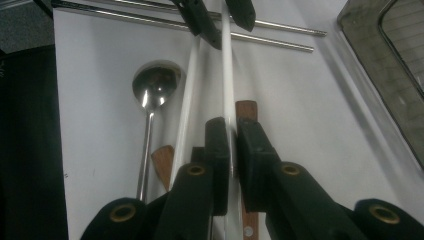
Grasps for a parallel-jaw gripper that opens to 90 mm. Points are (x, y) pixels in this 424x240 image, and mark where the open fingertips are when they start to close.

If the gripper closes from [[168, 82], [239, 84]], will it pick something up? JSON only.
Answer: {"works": false, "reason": "finger_hits_object"}

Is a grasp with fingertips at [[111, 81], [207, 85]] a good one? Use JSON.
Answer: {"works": true}

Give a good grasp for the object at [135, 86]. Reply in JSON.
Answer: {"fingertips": [[123, 86], [193, 88]]}

